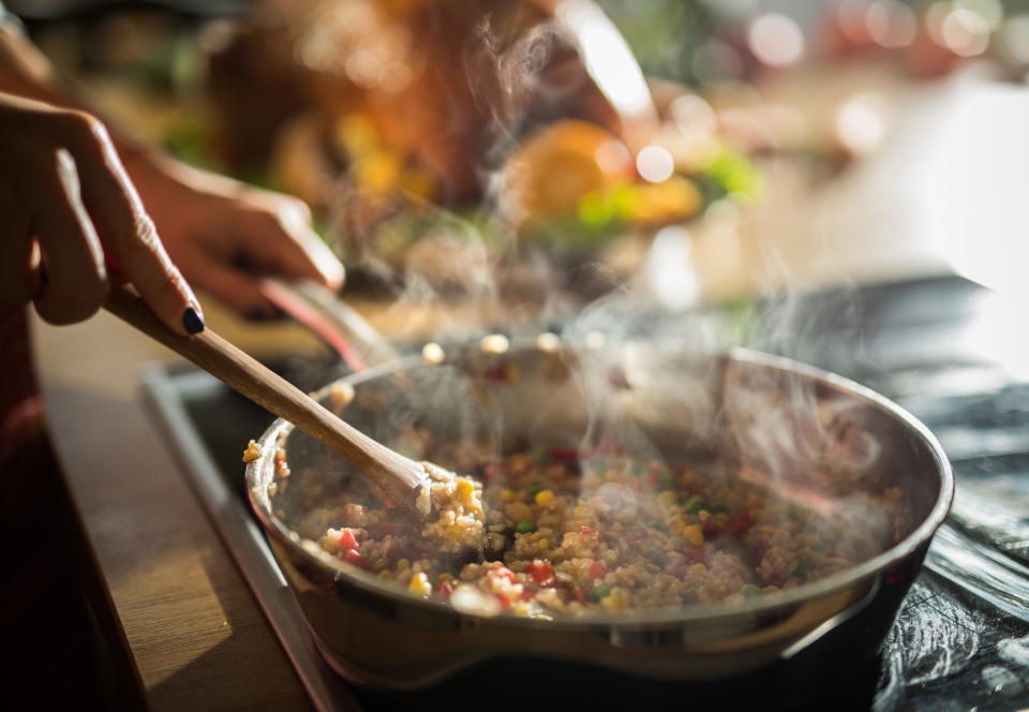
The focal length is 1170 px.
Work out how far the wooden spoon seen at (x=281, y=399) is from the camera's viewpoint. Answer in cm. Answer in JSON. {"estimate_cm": 41.9}
